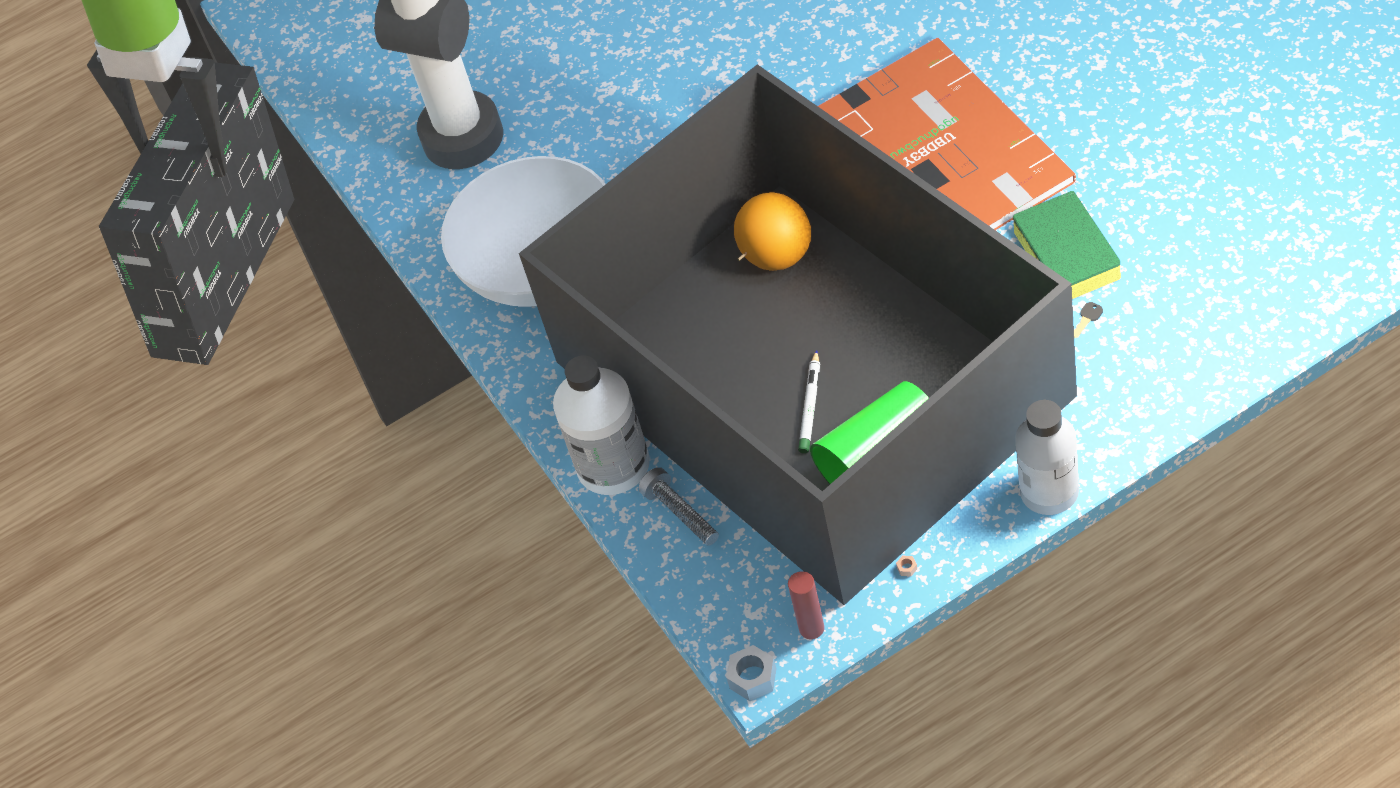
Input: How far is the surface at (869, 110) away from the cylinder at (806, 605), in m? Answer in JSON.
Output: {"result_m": 0.60}
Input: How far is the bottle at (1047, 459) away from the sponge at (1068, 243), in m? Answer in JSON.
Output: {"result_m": 0.29}
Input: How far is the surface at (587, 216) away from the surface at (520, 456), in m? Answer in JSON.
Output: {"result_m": 1.12}
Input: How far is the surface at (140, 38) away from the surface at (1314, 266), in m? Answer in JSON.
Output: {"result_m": 1.09}
